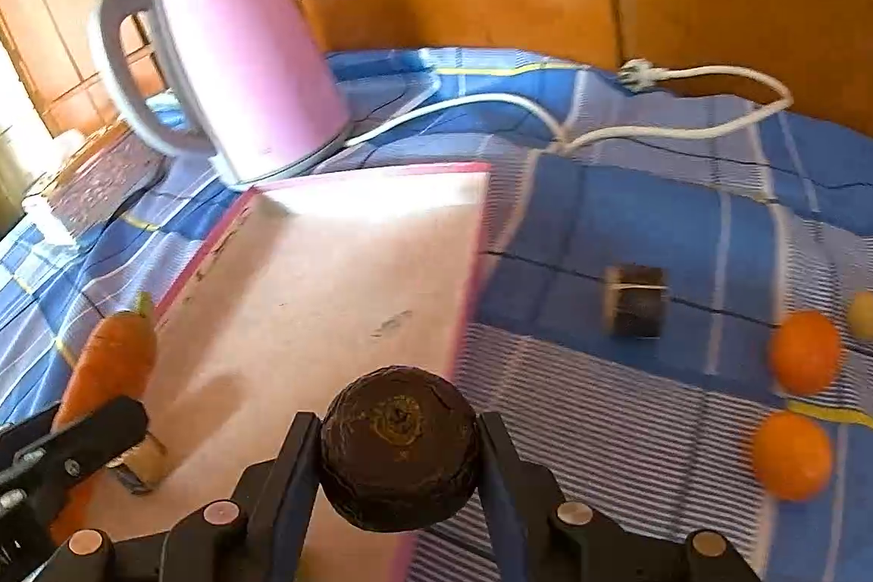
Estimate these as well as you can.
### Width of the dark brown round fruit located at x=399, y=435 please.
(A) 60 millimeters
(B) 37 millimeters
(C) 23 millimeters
(B)

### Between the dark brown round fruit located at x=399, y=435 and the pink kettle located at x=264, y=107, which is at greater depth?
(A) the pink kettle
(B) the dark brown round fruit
(A)

